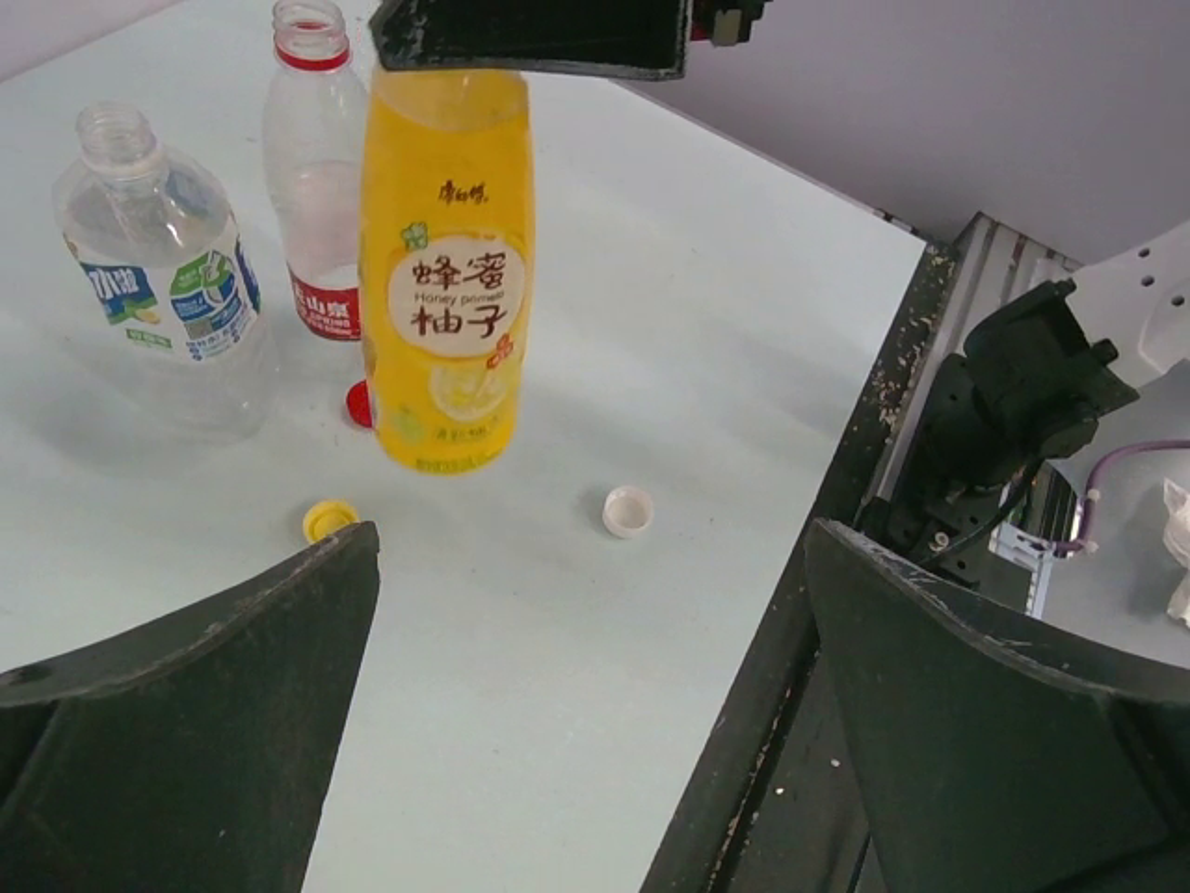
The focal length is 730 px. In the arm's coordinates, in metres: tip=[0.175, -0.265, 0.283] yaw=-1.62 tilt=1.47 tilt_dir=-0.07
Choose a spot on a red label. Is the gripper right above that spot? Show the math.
Red label: pixel (328, 311)
Going straight down, the gripper lands at: (507, 777)
Offset right in the image ≈ -0.125 m
Offset up in the image ≈ 0.238 m
Image right, in the arm's axes = (cos(yaw), sin(yaw)) = (cos(-1.62), sin(-1.62)) = (-0.049, -0.999)
Image up, in the arm's axes = (-sin(yaw), cos(yaw)) = (0.999, -0.049)
Move = offset right × image right + offset up × image up = -0.125 × (-0.049, -0.999) + 0.238 × (0.999, -0.049) = (0.244, 0.113) m
Target = tip + move = (0.175, -0.265) + (0.244, 0.113) = (0.419, -0.152) m
Length of the move = √(0.244² + 0.113²) = 0.269 m
Lined up (within 0.02 m)? 0.269 ≥ 0.02, so no
